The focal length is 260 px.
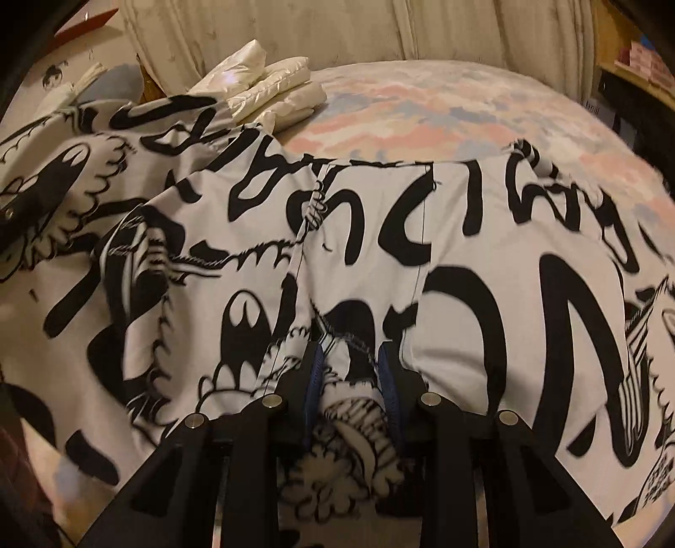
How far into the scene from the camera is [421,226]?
0.139m

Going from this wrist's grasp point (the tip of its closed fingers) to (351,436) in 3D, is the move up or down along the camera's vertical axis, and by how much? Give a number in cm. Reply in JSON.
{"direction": "down", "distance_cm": 2.7}

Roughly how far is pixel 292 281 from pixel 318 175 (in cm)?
10.4

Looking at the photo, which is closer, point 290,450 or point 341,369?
point 290,450

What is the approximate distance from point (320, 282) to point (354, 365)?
5.1cm

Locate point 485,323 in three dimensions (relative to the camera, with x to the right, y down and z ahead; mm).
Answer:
(60, 18, 96)

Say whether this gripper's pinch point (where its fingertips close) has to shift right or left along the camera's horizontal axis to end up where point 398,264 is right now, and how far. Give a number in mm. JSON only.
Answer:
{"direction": "right", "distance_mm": 27}

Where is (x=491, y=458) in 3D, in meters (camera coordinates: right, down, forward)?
(0.040, 0.048, 0.048)

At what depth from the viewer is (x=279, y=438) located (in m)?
0.060

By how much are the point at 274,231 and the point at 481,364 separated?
14.1 cm

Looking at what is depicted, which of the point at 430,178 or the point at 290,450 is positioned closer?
the point at 290,450

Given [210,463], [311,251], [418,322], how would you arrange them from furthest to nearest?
[311,251] → [418,322] → [210,463]

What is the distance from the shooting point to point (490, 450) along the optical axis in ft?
0.166

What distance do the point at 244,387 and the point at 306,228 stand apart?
104mm

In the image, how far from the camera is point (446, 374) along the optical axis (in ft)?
0.310

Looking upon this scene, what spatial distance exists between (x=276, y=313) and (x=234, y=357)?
3.3 cm

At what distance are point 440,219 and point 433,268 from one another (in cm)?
3.5

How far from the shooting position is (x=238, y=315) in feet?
0.436

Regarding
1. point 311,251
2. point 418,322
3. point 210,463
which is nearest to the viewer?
point 210,463

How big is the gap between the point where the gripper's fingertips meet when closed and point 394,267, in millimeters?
50

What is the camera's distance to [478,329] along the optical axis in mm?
96

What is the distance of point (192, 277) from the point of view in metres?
0.141

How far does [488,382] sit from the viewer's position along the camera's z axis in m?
0.085

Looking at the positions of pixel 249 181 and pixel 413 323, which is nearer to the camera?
pixel 413 323

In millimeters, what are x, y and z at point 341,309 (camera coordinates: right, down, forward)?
(-1, 15, 130)

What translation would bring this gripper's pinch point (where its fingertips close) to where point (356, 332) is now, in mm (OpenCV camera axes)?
(5, -12, -8)

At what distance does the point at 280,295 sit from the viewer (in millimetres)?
140
